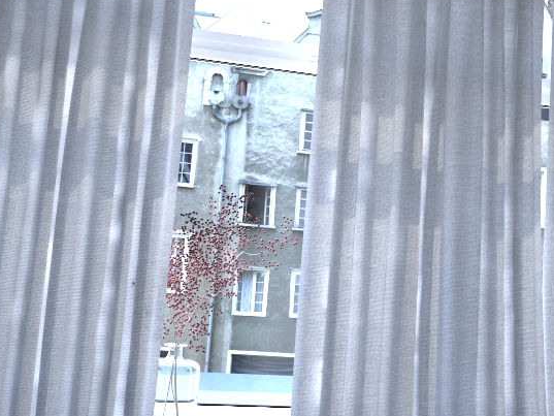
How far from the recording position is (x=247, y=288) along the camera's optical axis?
338 centimetres

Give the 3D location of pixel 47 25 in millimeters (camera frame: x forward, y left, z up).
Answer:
(2913, 718, 575)

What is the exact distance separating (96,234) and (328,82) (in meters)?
0.91

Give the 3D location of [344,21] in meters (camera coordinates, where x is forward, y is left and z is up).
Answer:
(3.12, -0.23, 0.65)

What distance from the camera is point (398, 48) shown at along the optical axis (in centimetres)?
316

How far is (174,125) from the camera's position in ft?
9.76

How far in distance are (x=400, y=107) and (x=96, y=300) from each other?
1.20 meters

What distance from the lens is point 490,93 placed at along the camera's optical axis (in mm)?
3195

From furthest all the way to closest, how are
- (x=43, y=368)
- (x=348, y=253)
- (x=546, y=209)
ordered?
(x=546, y=209) → (x=348, y=253) → (x=43, y=368)

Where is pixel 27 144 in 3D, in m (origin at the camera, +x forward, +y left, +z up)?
(2.84, 0.75, 0.20)

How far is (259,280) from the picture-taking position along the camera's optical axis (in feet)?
11.1

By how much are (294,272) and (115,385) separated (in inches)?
33.7

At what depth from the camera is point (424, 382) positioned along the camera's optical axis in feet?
9.96

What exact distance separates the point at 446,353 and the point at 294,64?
1.21 m

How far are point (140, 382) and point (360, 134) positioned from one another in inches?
42.2

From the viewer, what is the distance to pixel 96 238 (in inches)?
112

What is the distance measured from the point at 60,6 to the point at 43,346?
3.44 ft

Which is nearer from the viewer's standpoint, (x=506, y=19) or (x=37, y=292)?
(x=37, y=292)

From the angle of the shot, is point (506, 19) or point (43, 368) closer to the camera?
point (43, 368)

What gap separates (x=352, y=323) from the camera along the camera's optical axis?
3.06 metres

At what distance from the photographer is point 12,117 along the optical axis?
287 cm

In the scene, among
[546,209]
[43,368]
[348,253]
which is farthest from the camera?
[546,209]
